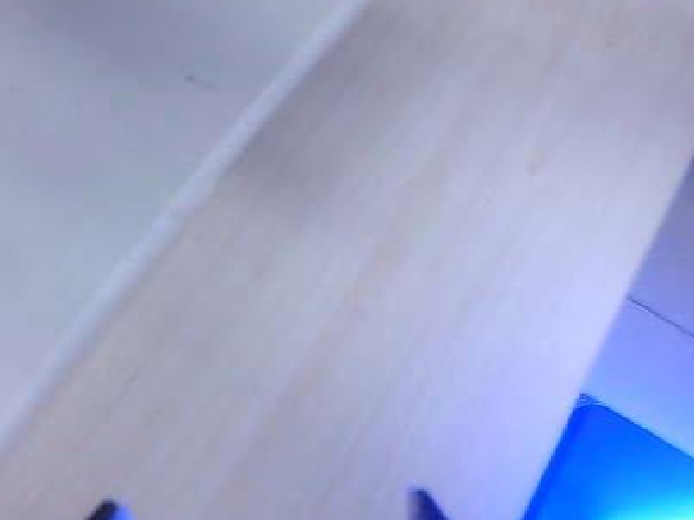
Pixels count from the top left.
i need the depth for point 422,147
32.8 centimeters

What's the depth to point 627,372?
114.2 centimeters

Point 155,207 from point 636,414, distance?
102.4 centimeters

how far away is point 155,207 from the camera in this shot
24.5 centimeters

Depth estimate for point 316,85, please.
33.0 centimeters

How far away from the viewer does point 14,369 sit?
22.7 centimeters

